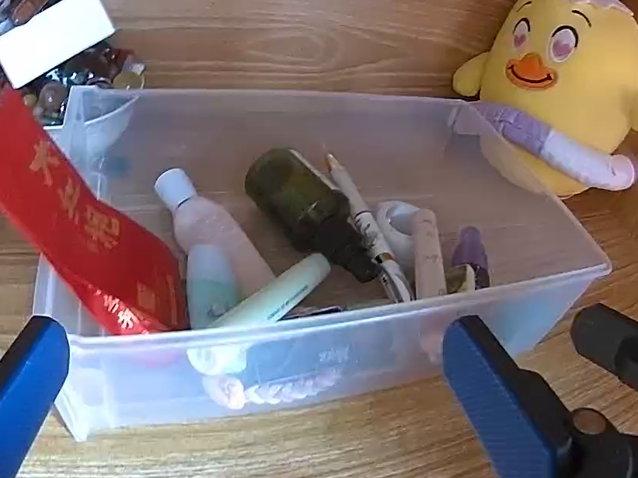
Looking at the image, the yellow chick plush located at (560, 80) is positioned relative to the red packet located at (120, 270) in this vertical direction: up.
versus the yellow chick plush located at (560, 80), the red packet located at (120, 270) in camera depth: closer
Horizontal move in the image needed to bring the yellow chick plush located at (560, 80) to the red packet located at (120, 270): left.
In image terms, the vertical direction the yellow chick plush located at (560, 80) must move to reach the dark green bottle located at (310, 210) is down.
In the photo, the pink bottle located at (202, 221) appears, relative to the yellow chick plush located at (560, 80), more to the left.
